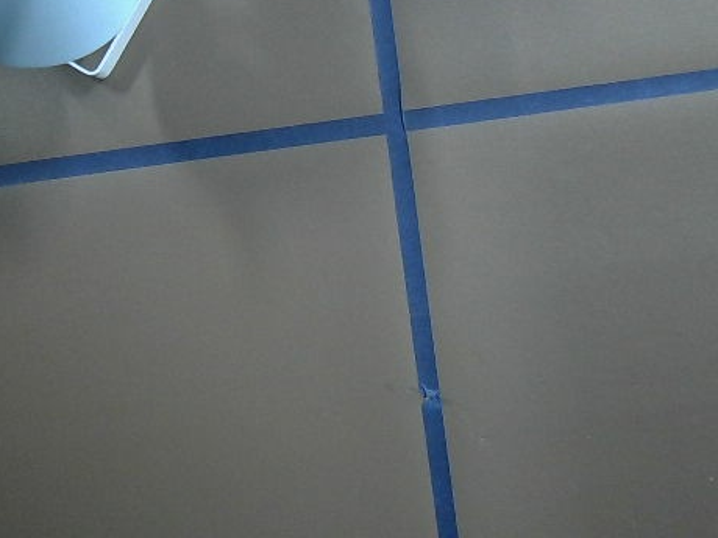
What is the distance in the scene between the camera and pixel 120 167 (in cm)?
33.9

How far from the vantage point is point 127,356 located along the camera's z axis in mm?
350

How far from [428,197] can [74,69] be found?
176 millimetres

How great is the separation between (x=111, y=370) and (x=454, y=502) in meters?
0.18

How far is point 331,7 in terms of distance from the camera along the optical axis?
333mm

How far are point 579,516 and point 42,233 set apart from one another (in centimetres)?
29.7

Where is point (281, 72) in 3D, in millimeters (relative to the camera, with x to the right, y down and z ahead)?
(-36, -92, 336)

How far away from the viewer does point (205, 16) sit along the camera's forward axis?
332 mm

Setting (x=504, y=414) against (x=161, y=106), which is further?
(x=504, y=414)

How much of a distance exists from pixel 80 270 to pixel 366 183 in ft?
0.47

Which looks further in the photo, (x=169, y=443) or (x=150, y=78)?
(x=169, y=443)

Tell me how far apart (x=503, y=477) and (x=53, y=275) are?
240 millimetres

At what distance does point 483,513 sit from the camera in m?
0.37

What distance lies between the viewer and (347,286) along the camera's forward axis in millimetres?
350

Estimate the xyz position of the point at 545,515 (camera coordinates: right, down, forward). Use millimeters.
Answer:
(93, 123, 368)

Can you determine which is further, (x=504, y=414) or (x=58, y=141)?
(x=504, y=414)

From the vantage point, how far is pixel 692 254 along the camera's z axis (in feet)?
1.16

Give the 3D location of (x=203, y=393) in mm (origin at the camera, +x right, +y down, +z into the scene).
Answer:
(-75, 61, 354)

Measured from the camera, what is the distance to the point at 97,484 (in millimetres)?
357

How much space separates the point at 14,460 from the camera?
1.163ft

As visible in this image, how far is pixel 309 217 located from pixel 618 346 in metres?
0.16
